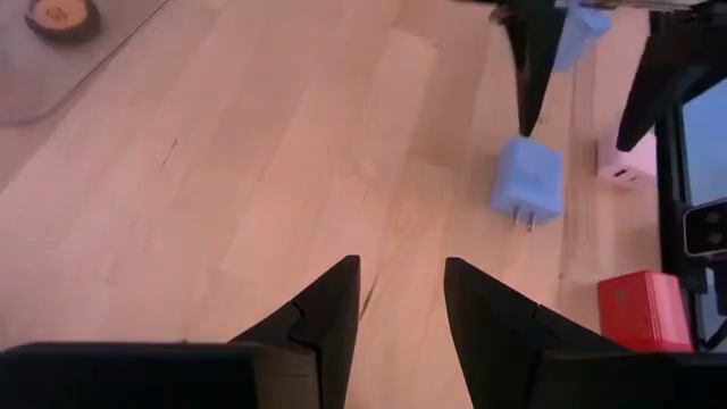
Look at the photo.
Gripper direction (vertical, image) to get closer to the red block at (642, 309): down.
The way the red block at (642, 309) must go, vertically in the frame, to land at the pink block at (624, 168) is up.
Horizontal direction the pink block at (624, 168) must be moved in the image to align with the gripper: left.
